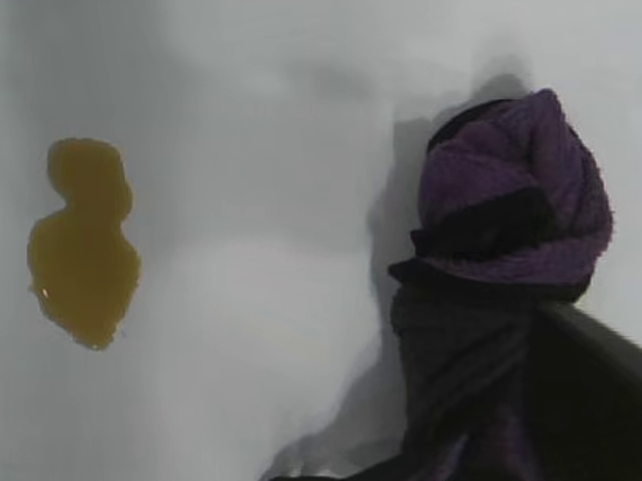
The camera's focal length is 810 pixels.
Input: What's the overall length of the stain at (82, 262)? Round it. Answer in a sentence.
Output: It's about 7 centimetres long.
